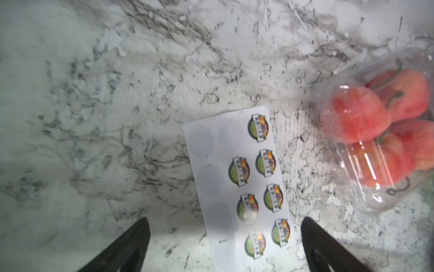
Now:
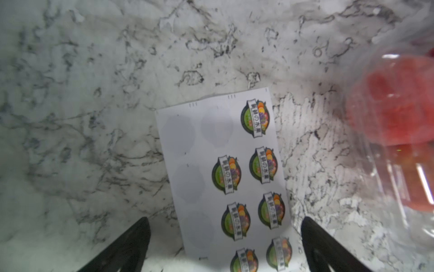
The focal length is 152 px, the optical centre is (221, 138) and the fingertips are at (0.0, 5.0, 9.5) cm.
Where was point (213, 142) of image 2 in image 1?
[228, 146]
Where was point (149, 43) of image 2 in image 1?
[178, 72]
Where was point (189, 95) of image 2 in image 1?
[209, 111]
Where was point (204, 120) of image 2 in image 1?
[221, 130]
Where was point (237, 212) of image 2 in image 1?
[248, 200]
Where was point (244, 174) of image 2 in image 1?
[252, 170]
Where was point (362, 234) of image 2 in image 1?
[339, 212]
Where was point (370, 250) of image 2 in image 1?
[345, 224]
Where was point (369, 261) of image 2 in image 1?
[345, 233]
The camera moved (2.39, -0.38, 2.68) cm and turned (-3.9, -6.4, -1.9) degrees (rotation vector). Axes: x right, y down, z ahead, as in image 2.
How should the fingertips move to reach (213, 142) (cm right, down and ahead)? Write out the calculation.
In image 1: (228, 146)
Lens distortion: small
Corrected for the turn = (228, 146) rotated by (3.9, 6.4, 1.9) degrees = (245, 136)
Parallax in x = 245 - 213 = 32 px
Pixels from centre = 245 - 221 = 24 px
Depth = (focal length · move right - pixels from centre · move ahead) / parallax = (152 · 2.39 - 24 · 2.68) / 32 = (363.28 - 64.32) / 32 = 298.96 / 32 = 9.3 cm
Right of the camera = (x - centre x) · depth / focal length = (213 - 221) · 9.3 / 152 = -0.5 cm
Down from the camera = (y - centre y) · depth / focal length = (142 - 138) · 9.3 / 152 = 0.2 cm
From the fingertips = (right, down, depth) - fingertips = (-0.5, 0.2, 9.3) - (0.0, 5.0, 9.5) = (-0.5, -4.8, -0.2) cm
Between the fingers? no
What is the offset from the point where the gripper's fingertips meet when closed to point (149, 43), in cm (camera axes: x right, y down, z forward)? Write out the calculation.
In image 1: (178, 72)
Lens distortion: small
Corrected for the turn = (178, 72) rotated by (3.9, 6.4, 1.9) degrees = (197, 60)
Parallax in x = 197 - 149 = 48 px
Pixels from centre = 197 - 221 = -24 px
Depth = (focal length · move right - pixels from centre · move ahead) / parallax = (152 · 2.39 - (-24) · 2.68) / 48 = (363.28 - (-64.32)) / 48 = 427.6 / 48 = 8.9 cm
Right of the camera ≈ -4.3 cm
Down from the camera ≈ -5.3 cm
From the fingertips = (right, down, depth) - fingertips = (-4.3, -5.3, 8.9) - (0.0, 5.0, 9.5) = (-4.3, -10.3, -0.6) cm
Between the fingers? no
